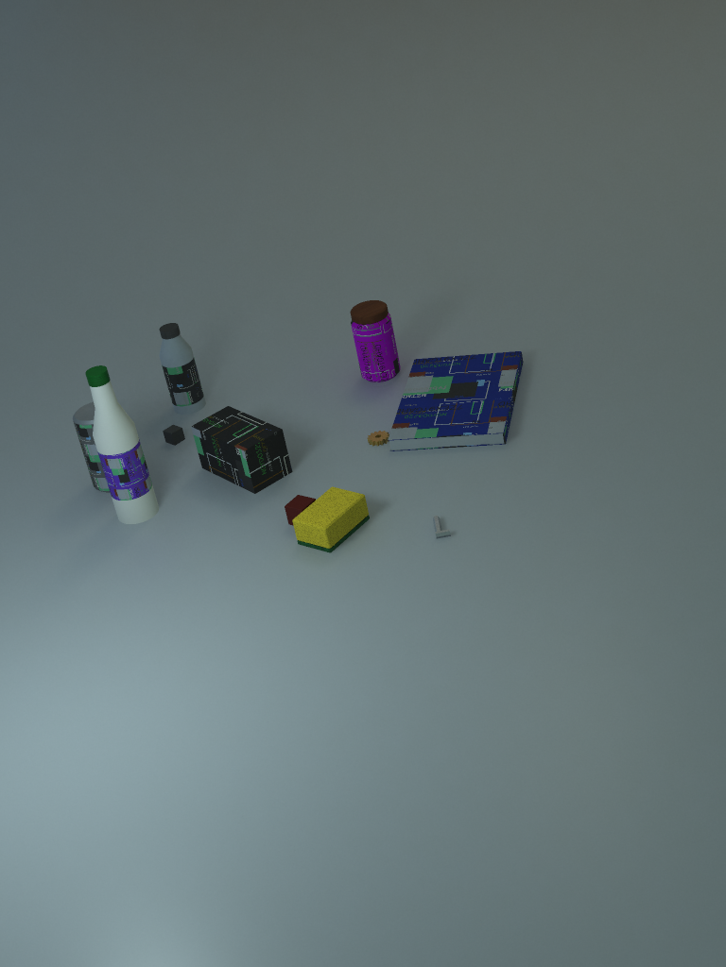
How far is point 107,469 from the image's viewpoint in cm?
223.7

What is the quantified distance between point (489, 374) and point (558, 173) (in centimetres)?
84.8

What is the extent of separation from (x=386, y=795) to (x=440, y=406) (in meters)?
0.806

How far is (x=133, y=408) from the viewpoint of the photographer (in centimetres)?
258.8

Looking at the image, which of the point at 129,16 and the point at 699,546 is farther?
the point at 129,16

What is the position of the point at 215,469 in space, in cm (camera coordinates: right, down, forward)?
(-21.6, -2.0, 234.7)

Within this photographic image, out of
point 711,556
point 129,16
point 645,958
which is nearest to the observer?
point 645,958

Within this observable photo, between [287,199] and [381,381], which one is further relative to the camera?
[287,199]

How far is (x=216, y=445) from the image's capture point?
230.8cm

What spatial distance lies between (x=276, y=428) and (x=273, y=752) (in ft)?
2.040

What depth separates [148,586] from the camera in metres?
2.130

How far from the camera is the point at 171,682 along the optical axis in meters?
1.940

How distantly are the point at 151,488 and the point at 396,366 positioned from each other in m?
0.461

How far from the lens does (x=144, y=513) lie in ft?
7.451

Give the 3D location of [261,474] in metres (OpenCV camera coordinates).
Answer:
(-0.144, -0.013, 2.282)

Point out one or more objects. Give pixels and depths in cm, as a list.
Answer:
- sponge (331, 519): 211.4 cm
- bottle (181, 371): 249.8 cm

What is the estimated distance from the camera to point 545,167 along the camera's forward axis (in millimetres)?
3164

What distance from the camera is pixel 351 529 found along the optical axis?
2.144 metres
